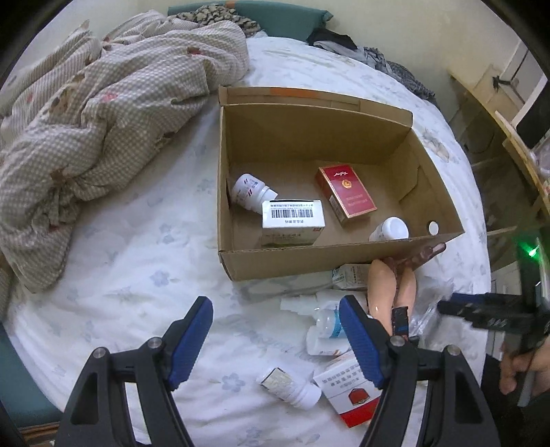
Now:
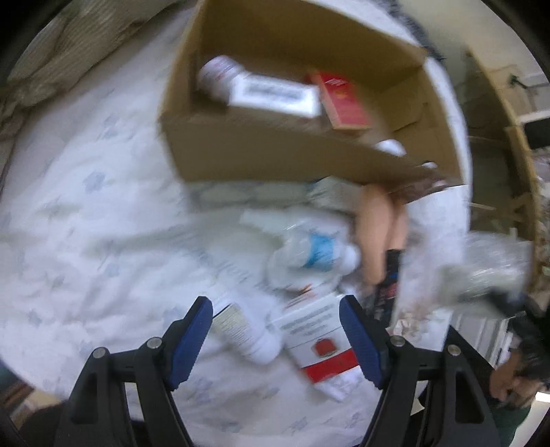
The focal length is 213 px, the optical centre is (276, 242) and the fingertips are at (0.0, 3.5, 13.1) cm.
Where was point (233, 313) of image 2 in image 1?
[279, 373]
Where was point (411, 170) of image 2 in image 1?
[408, 244]
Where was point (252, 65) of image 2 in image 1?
[270, 176]
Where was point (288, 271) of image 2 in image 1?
[321, 341]
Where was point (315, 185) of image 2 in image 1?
[336, 271]
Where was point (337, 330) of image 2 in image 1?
[365, 381]
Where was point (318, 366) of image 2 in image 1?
[353, 412]
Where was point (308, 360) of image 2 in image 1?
[344, 407]
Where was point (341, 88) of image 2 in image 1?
[346, 178]
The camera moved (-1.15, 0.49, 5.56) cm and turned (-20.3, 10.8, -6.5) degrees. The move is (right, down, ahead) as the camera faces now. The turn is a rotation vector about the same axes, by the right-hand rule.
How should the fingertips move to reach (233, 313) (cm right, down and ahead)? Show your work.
Match in image 1: (279, 373)
Lens distortion: too large to triangulate
Estimated depth ≈ 13.6 cm
Right of the camera ≈ -2.9 cm
Down from the camera ≈ 4.8 cm
Offset = (right, down, depth) - fingertips = (-2.9, 4.8, 13.6) - (0.0, 3.5, 13.1) = (-2.9, 1.3, 0.5) cm
Between the fingers? maybe
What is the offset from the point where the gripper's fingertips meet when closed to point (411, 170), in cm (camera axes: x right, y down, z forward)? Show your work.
Match in image 1: (408, 244)
Lens distortion: too large to triangulate
Estimated depth ≈ 13.9 cm
Right of the camera ≈ 11.0 cm
Down from the camera ≈ -5.8 cm
Offset = (right, down, depth) - fingertips = (11.0, -5.8, 13.9) - (0.0, 3.5, 13.1) = (11.0, -9.3, 0.8) cm
Between the fingers? no
